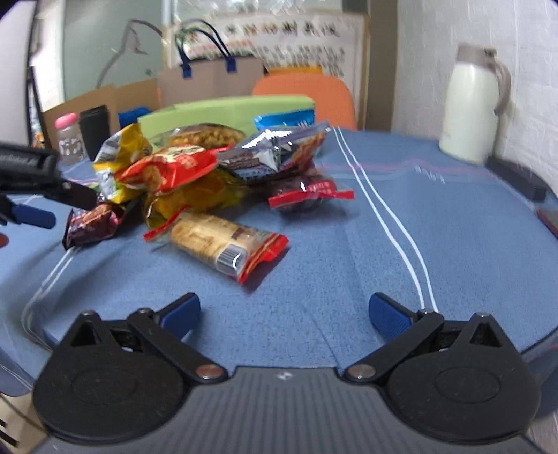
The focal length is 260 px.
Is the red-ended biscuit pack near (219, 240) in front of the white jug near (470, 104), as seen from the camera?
Yes
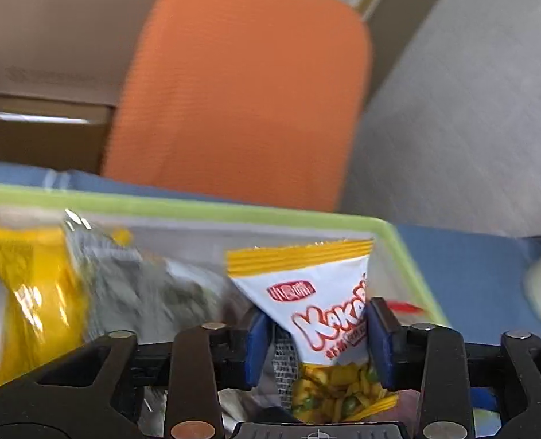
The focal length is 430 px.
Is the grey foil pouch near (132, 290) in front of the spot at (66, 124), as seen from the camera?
Yes
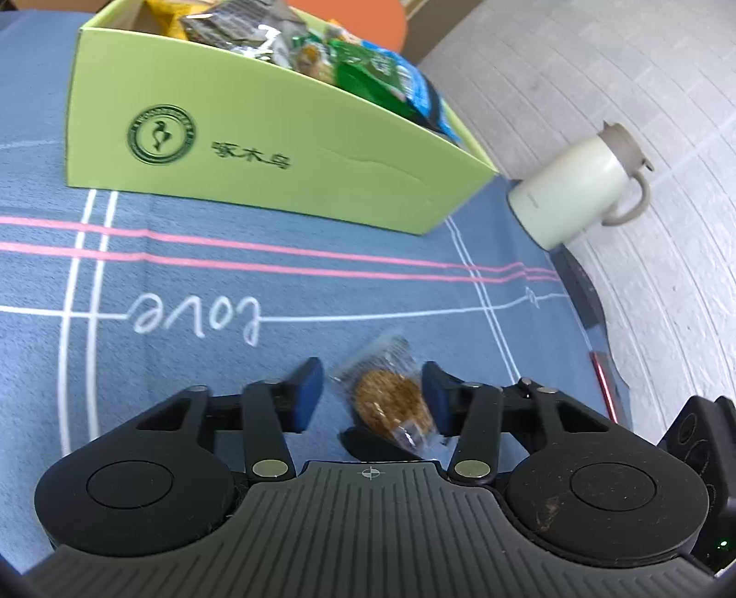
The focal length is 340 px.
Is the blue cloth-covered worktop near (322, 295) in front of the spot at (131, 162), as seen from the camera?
No
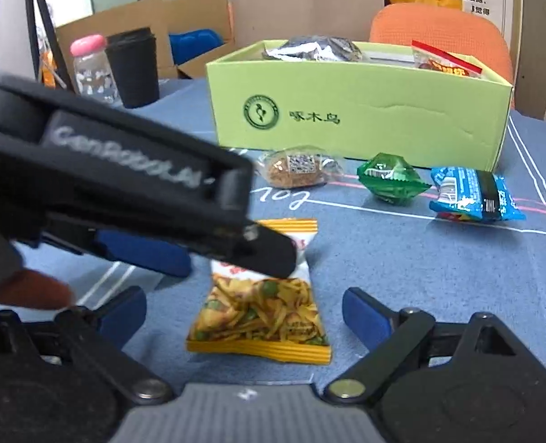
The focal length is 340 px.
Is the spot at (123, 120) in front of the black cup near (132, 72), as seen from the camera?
Yes
